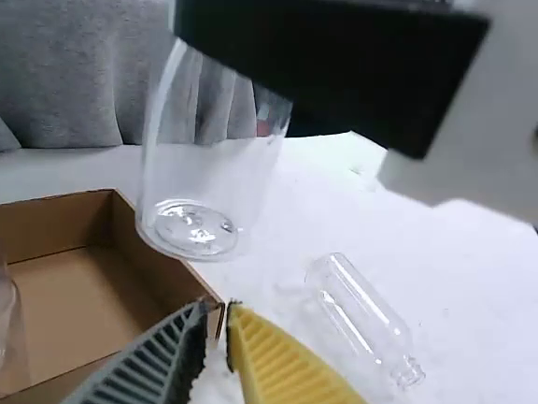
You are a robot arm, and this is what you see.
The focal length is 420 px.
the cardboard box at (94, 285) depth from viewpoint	0.339 m
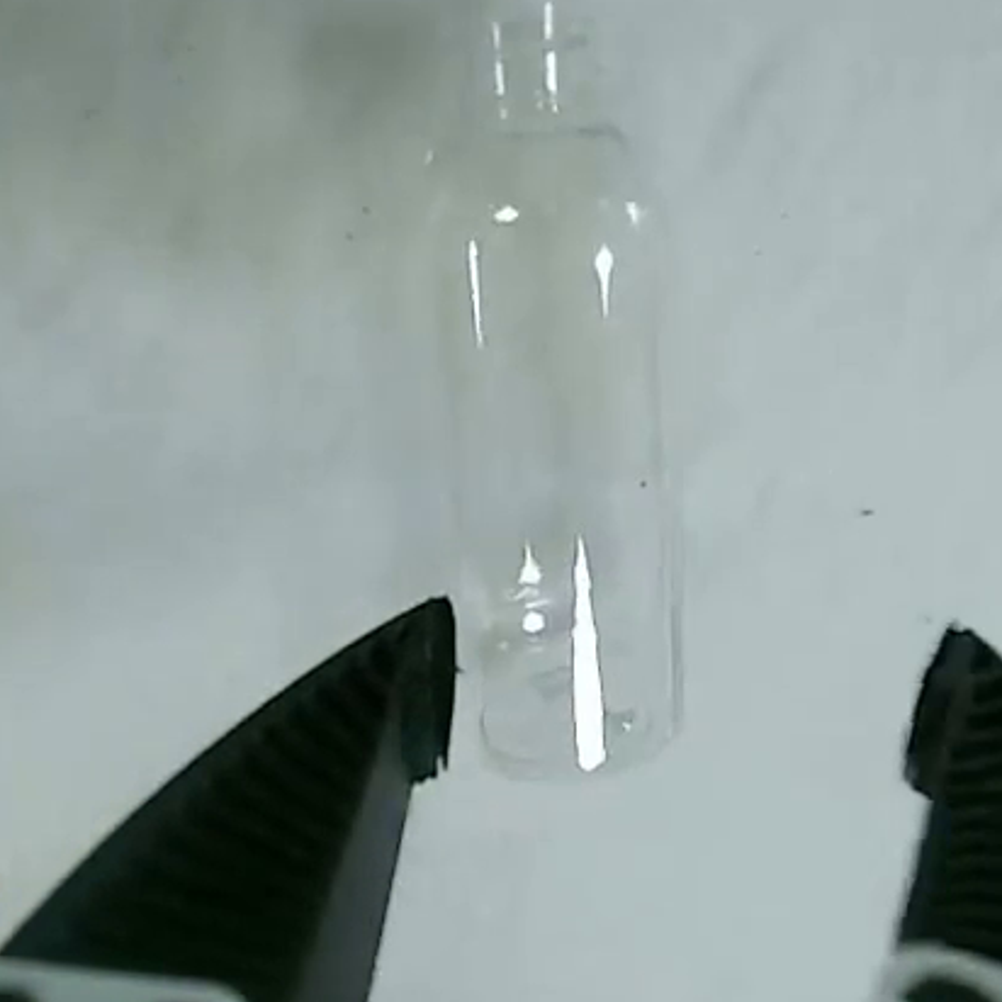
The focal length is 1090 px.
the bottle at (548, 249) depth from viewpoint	0.191 m
